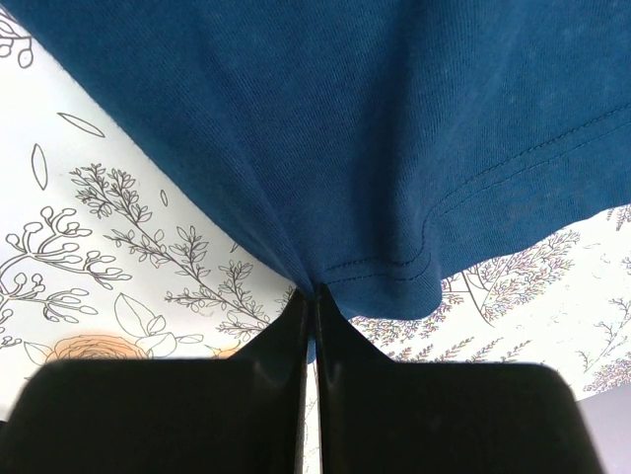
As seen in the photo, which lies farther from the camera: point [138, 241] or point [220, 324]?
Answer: point [220, 324]
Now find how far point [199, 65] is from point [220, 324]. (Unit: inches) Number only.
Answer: 3.9
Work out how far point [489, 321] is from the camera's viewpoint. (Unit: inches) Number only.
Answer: 7.3
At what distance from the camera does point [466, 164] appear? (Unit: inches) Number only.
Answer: 4.9
